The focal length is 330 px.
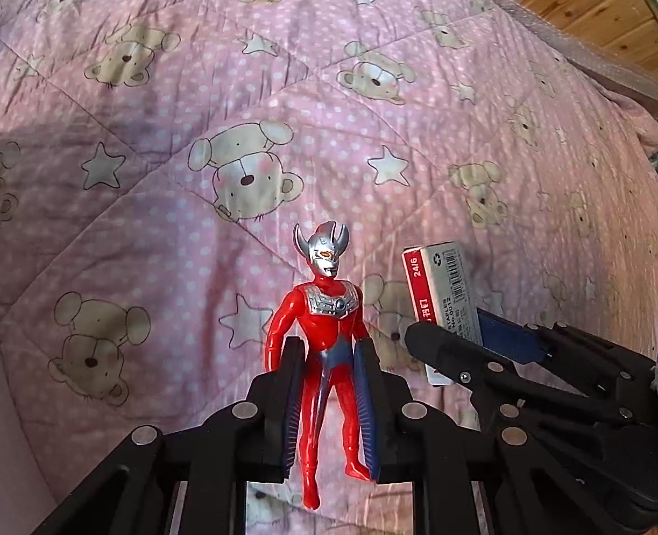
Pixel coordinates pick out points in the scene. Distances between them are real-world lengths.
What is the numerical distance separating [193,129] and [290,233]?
0.084 meters

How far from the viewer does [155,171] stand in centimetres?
15.9

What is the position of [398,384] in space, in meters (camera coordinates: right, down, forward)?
(0.021, 0.035, 0.093)

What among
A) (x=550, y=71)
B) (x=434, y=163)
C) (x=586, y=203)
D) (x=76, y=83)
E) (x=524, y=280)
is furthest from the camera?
(x=550, y=71)

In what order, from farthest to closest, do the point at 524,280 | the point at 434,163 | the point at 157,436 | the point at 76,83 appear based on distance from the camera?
the point at 524,280
the point at 434,163
the point at 76,83
the point at 157,436

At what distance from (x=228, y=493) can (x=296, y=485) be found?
143mm

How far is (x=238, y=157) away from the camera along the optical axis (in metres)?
0.176

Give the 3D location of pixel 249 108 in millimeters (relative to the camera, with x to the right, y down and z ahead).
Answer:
(-49, -97, 181)

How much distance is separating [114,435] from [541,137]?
447mm

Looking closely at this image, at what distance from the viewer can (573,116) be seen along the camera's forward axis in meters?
0.333

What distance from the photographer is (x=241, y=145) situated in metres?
0.177

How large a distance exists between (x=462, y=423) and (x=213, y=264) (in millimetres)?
201

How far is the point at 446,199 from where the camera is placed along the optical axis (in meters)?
0.223

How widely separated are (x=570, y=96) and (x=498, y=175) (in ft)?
0.959

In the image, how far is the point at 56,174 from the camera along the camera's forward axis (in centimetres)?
13.7

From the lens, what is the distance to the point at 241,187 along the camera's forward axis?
17.5cm

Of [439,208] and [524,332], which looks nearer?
[524,332]

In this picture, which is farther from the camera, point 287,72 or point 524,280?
point 524,280

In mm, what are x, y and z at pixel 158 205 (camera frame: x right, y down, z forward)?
(-91, -33, 159)

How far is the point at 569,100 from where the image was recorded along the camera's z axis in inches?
13.33

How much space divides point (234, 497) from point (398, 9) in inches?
14.05

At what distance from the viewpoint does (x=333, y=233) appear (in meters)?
0.121

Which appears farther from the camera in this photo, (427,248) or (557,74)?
(557,74)
